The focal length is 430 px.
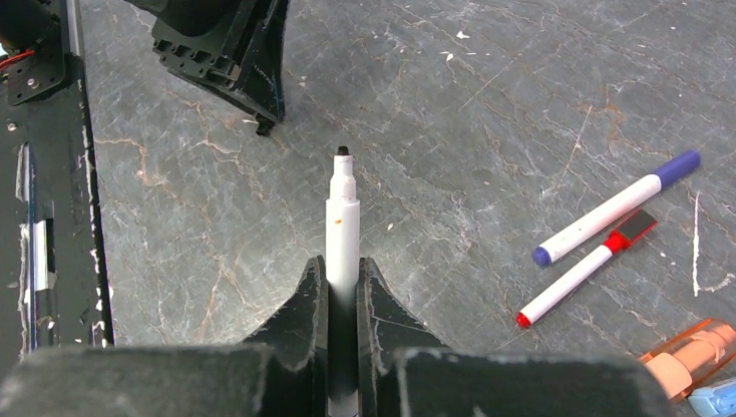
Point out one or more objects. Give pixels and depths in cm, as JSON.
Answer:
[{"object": "white-barrelled pen", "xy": [341, 212], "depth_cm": 11.2}, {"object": "purple-ended pen", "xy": [621, 206], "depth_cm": 27.8}, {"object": "red-ended pen", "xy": [570, 282], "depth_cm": 26.5}, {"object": "orange marker", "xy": [694, 352], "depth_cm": 23.4}]

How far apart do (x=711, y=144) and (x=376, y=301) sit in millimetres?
300

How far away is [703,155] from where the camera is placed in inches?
11.45

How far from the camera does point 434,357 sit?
34 mm

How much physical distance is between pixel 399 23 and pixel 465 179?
17.2 cm

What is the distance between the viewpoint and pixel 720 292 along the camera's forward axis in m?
0.255

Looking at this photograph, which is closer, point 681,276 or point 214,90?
point 681,276

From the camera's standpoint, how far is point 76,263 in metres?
0.351

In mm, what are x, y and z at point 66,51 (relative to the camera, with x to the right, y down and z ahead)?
(-335, -175, 468)

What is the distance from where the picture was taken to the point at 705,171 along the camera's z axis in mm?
286

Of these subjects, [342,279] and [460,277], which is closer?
[342,279]

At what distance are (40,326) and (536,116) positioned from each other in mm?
419

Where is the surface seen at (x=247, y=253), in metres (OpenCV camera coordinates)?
(-0.092, 0.034, 0.325)

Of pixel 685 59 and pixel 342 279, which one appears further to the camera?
pixel 685 59

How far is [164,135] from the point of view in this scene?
39.3cm

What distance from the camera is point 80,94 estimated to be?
1.450 feet

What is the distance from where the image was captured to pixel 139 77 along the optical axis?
0.436 m

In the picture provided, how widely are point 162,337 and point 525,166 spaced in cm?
28.9
